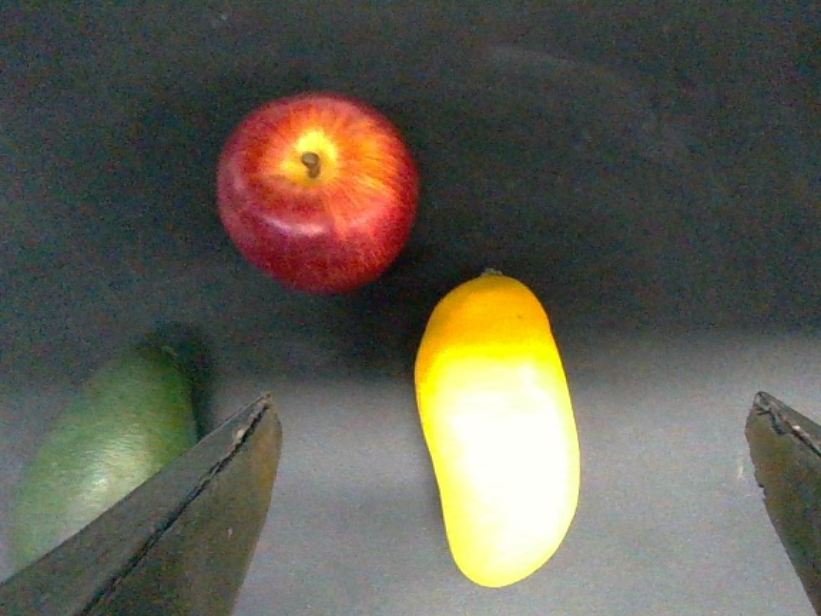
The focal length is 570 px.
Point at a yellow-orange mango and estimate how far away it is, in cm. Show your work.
Location: (501, 432)
Opposite edges: (466, 282), (533, 573)
Apparent size = √((533 − 466)² + (573 − 282)²) = 299 px
Real size ≈ 11.0 cm
Distance = focal length × real size / apparent size = 570 × 11.0 / 299 = 21.0 cm
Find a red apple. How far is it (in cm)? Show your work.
Location: (315, 190)
Opposite edges: (217, 193), (418, 193)
Apparent size = 418 − 217 = 201 px
Real size ≈ 7.9 cm
Distance = focal length × real size / apparent size = 570 × 7.9 / 201 = 22.4 cm
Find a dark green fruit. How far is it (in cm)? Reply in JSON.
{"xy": [101, 445], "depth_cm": 19.5}
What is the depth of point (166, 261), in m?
0.26
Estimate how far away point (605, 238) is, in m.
0.27
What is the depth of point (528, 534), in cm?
19.3
